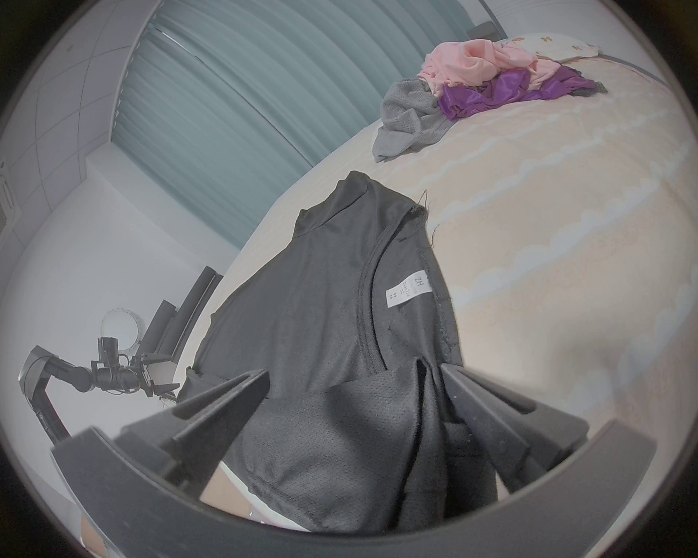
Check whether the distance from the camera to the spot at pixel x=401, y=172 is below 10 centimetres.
nope

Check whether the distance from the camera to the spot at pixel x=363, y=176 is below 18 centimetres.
nope

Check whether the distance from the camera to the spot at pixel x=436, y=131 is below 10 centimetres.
nope

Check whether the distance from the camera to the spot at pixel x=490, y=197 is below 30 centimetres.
yep

